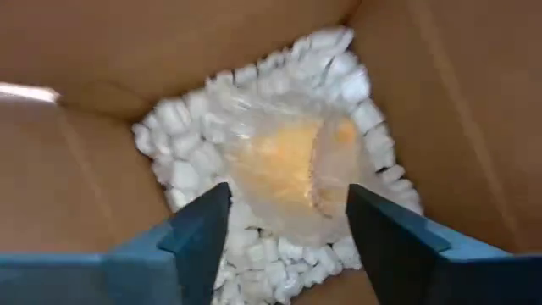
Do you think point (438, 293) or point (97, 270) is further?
point (438, 293)

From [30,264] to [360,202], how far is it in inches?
3.32

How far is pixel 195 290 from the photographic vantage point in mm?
70

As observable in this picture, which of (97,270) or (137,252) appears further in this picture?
(137,252)

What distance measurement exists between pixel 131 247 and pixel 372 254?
0.069 metres

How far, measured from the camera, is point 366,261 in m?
0.090

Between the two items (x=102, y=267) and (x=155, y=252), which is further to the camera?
(x=155, y=252)

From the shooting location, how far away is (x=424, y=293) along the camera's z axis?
0.204 feet

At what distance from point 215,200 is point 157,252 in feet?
0.104

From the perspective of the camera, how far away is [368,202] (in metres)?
0.087

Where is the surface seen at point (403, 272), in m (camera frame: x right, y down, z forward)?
(0.034, 0.030, 0.070)

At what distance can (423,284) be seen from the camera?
0.062 m

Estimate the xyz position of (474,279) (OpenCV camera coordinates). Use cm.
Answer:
(3.7, 2.3, 4.9)

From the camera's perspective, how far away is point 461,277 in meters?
0.052

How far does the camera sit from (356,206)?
97mm

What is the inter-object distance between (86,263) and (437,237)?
0.230ft

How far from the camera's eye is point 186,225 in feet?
0.232

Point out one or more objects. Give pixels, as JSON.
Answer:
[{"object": "packing peanuts", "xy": [174, 177]}]
